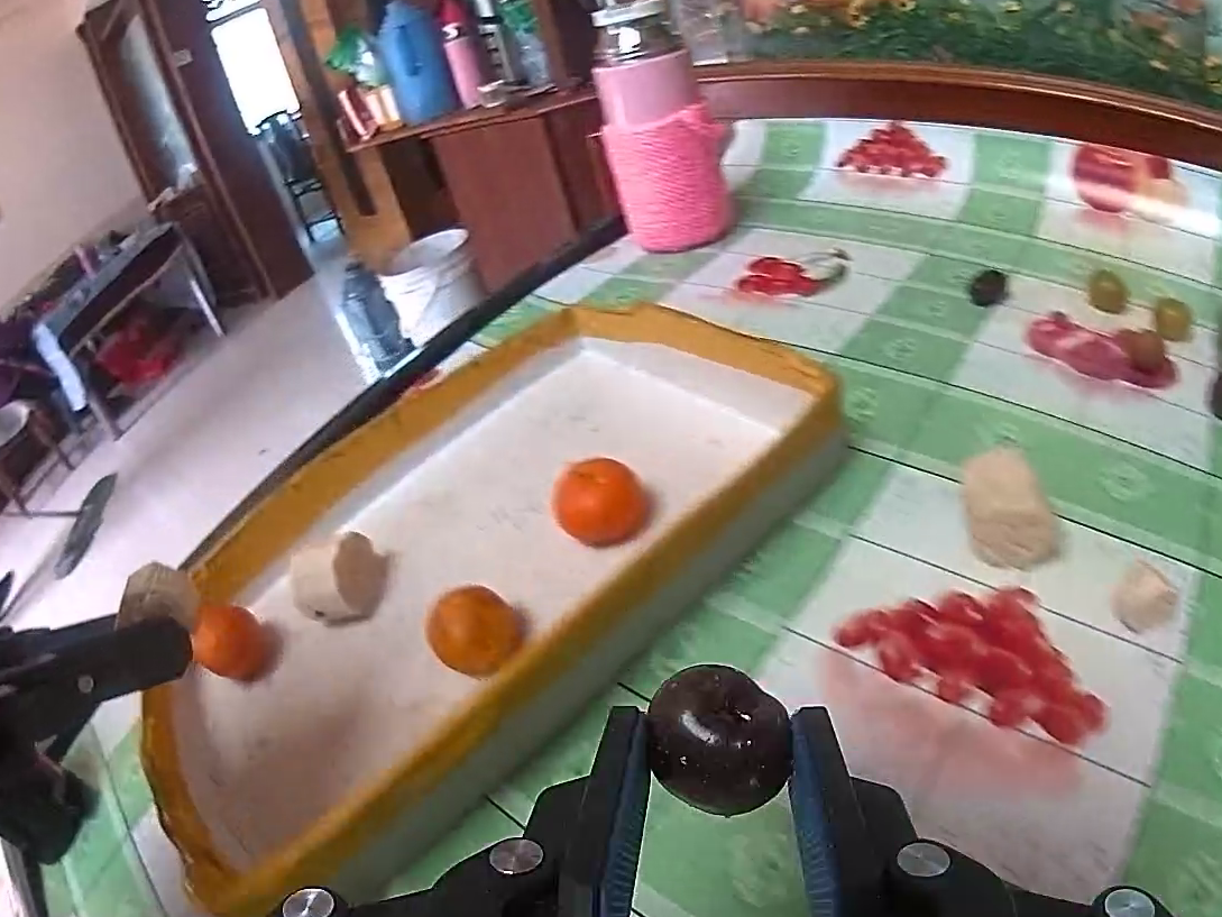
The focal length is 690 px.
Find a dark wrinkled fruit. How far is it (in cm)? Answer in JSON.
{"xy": [717, 733], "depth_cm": 11.7}
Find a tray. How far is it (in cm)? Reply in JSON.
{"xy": [331, 769], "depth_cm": 22.4}
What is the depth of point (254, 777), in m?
0.224
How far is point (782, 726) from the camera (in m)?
0.120
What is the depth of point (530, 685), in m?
0.192
